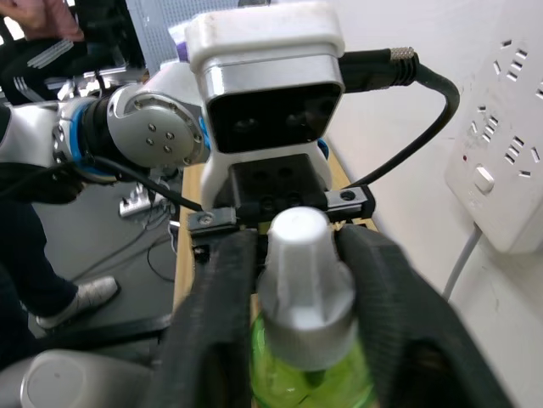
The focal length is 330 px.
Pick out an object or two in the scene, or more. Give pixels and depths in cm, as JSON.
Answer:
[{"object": "cap", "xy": [305, 281], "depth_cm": 8.4}]

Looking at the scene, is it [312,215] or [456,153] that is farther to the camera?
[456,153]

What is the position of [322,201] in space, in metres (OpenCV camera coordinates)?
(0.021, -0.001, 0.134)

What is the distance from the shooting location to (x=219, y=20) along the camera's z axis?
0.308 feet

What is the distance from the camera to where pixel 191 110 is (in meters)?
0.217

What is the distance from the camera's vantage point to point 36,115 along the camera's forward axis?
0.253 metres

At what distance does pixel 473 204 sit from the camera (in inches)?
8.90

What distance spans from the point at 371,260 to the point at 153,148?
0.632ft

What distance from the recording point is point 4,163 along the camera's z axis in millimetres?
246

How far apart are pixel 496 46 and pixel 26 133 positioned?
12.76 inches

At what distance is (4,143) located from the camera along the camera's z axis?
243mm

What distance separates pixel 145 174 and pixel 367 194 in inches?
7.10

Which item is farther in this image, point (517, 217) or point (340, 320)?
point (517, 217)

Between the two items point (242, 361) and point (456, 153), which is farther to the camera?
point (456, 153)

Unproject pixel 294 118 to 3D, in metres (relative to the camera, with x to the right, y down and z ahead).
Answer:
(0.008, -0.030, 0.119)

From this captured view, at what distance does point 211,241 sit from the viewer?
128 millimetres

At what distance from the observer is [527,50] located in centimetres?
17.1

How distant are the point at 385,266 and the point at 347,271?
17 mm
